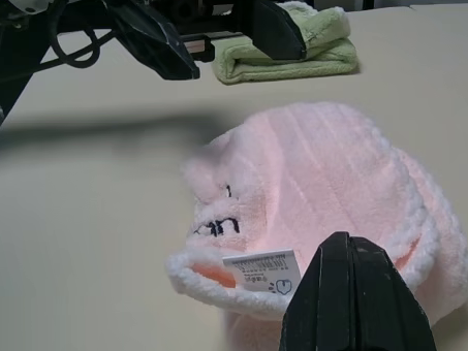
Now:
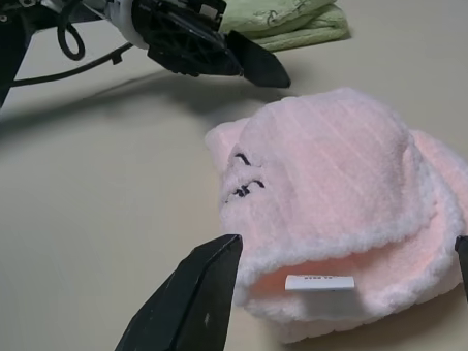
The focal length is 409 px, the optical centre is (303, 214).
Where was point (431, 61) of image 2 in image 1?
[435, 105]
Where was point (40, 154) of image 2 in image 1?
[37, 168]
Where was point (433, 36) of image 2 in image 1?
[441, 78]
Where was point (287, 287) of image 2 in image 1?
moved
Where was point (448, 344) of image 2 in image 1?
out of view
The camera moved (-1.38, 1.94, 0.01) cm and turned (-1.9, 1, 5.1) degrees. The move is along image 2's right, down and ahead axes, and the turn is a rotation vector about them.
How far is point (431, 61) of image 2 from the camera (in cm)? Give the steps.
Same point in image 1: (435, 105)
Lens distortion: small
Corrected for the turn = (435, 105) rotated by (1.9, -1, -5.1) degrees = (418, 80)
Disparity in y = 80 - 61 = 19 px
Pixels from centre = 80 - 214 = -134 px
Depth = (focal length * move down - pixels from centre * move ahead) / disparity = (409 * 1.94 - (-134) * 0.01) / 19 = (793.46 - (-1.34)) / 19 = 794.8 / 19 = 41.8 cm
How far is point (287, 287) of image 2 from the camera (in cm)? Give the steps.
Same point in image 1: it moved, so can't triangulate
Estimated depth ≈ 15.7 cm
